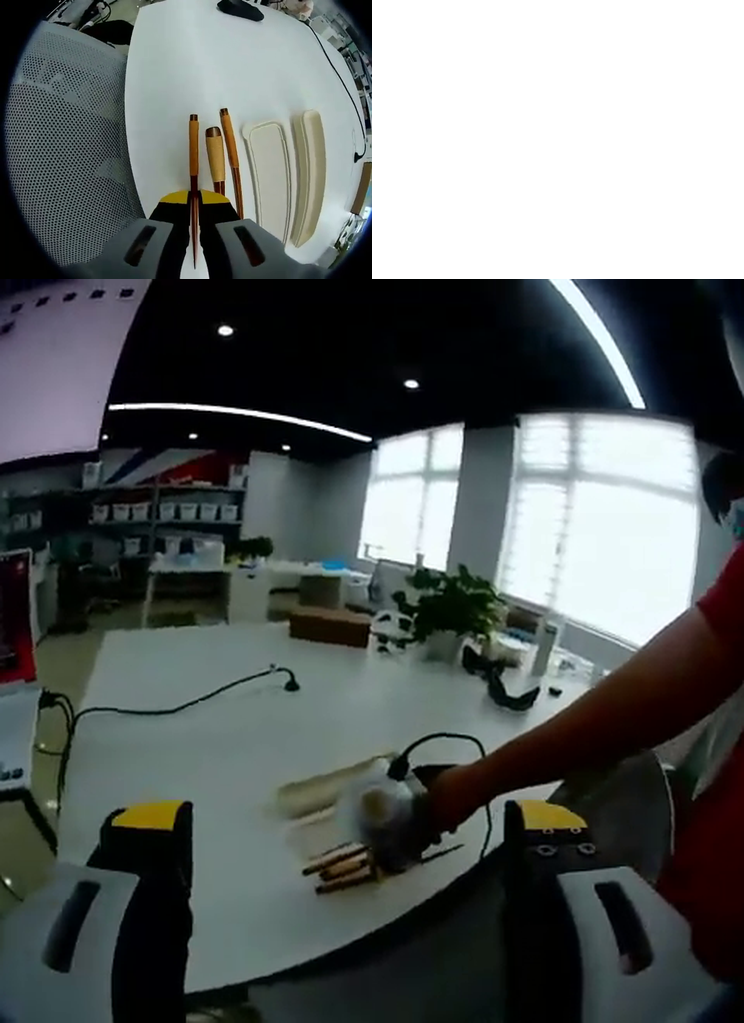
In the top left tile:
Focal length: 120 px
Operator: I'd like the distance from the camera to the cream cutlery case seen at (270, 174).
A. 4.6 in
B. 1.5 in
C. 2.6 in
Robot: A. 4.6 in
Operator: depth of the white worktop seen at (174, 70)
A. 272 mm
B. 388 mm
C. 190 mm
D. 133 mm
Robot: D. 133 mm
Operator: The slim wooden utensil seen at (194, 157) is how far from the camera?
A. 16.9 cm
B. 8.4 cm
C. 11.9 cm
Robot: C. 11.9 cm
